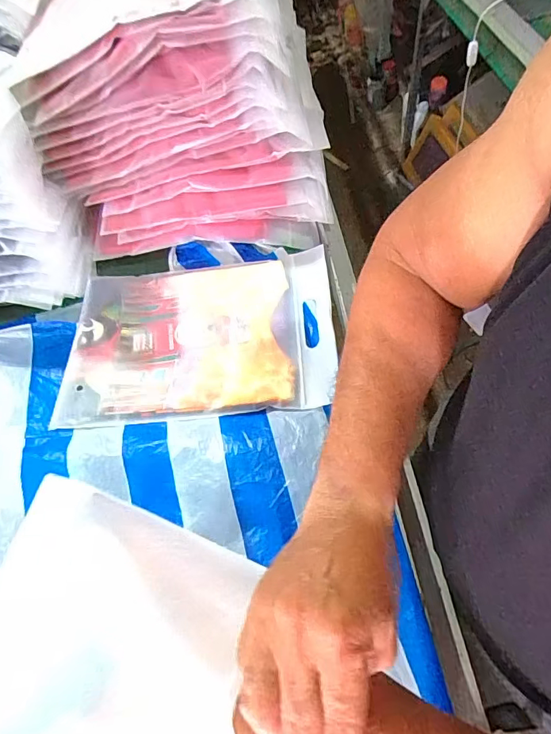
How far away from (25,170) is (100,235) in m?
0.13

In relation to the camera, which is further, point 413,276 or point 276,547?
point 276,547

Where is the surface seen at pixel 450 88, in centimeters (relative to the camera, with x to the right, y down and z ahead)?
(79.4, -126.9, 187.8)

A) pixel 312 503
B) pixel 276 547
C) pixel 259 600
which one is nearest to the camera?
pixel 259 600

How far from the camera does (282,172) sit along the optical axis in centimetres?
61.6

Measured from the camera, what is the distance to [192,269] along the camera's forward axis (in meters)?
0.69

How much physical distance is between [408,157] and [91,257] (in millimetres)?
1721

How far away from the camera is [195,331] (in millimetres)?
612

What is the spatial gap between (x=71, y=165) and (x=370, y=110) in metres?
2.14

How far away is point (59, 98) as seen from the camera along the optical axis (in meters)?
0.52

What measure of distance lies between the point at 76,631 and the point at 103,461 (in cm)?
18.0

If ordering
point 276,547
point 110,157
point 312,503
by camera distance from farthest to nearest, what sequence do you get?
point 110,157 → point 276,547 → point 312,503

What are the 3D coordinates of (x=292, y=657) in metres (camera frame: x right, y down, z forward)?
(0.010, 0.151, 0.252)

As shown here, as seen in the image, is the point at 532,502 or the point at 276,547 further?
the point at 276,547

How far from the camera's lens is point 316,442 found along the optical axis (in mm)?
523

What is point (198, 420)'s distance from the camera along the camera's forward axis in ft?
1.84

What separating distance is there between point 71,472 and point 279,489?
0.800ft

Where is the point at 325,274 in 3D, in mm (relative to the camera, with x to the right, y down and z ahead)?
(71, -133, 621)

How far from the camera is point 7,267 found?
1.956 feet

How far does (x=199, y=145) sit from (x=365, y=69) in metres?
2.17

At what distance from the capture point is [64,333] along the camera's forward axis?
648mm

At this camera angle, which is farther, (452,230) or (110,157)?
(110,157)

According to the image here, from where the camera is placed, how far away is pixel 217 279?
656mm
